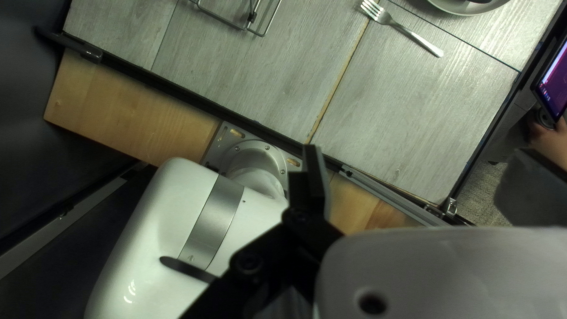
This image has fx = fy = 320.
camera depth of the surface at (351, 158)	619mm.
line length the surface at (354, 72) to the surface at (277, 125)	170mm.
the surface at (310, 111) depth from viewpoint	595mm.
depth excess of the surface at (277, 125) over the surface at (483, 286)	532mm.
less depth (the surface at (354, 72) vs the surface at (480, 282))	The surface at (480, 282).
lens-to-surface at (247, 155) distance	494mm.
